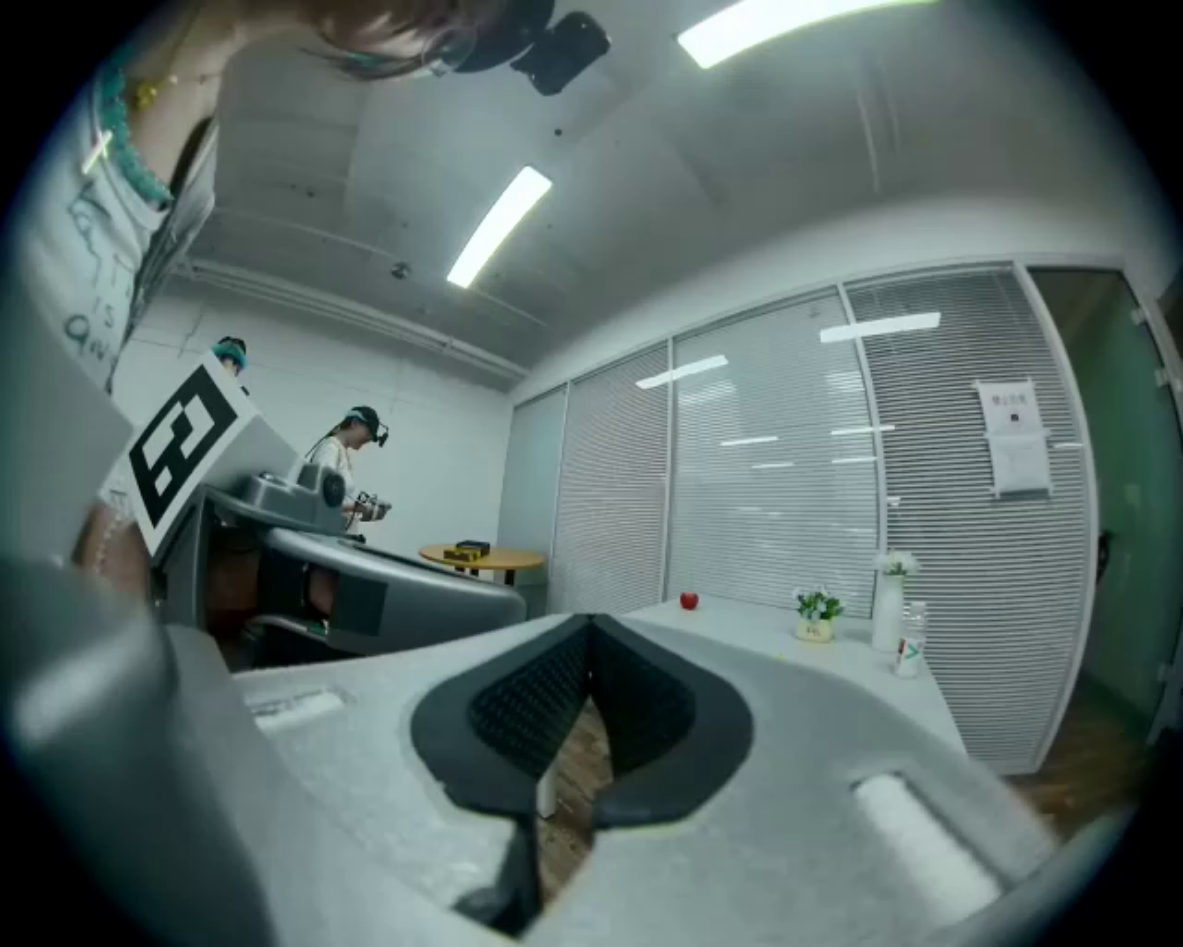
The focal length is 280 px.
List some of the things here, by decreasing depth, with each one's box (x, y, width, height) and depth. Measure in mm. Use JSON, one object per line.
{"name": "round wooden table", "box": [420, 544, 125, 42], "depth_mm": 2046}
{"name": "potted plant", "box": [795, 586, 48, 58], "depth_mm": 702}

